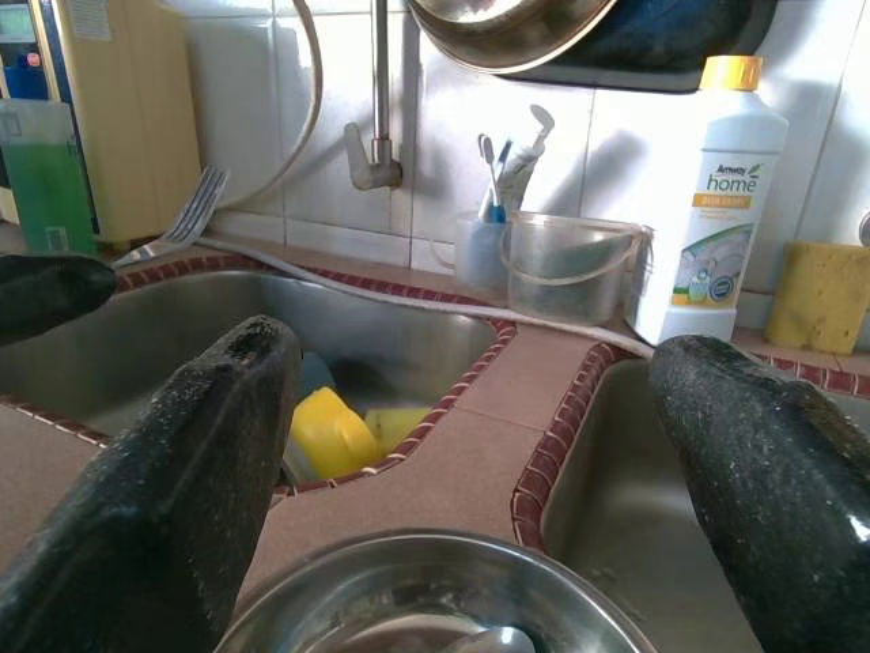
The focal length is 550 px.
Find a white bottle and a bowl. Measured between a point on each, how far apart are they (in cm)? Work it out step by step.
White bottle: pixel (693, 264), depth ≈ 42.7 cm
Bowl: pixel (397, 591), depth ≈ 19.7 cm
Offset in the image plane ≈ 25.7 cm
Depth offset = 42.7 - 19.7 = 23.0 cm
Straight-line distance = √(offset in the image plane² + depth offset²) = √(25.7² + 23.0²) = 34.5 cm
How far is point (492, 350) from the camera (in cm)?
44.6
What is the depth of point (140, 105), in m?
0.618
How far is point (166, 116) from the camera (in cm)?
65.2
